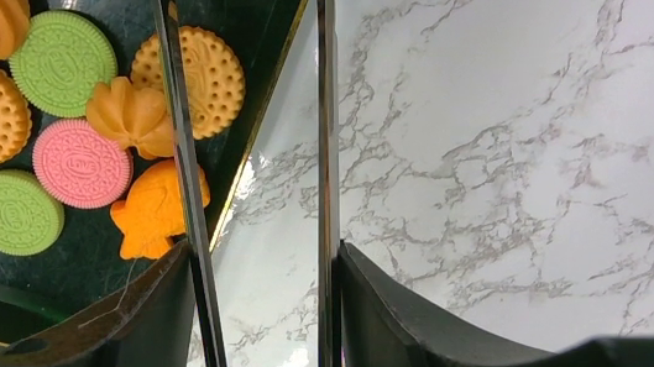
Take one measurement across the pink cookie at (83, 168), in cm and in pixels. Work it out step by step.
Physical size ≈ 4.4 cm
Edges: (39, 136), (120, 196)
Size in the image = √((120 - 39)² + (196 - 136)²) = 101 px
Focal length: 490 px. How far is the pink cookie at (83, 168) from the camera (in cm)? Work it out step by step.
Distance from the camera = focal length · physical size / size in the image = 490 · 4.4 / 101 = 21.3 cm
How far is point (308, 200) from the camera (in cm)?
24.3
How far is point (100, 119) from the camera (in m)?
0.195
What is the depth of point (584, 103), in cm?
22.6
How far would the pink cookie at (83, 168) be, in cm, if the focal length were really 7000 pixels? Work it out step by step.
Distance from the camera = focal length · physical size / size in the image = 7000 · 4.4 / 101 = 305.0 cm
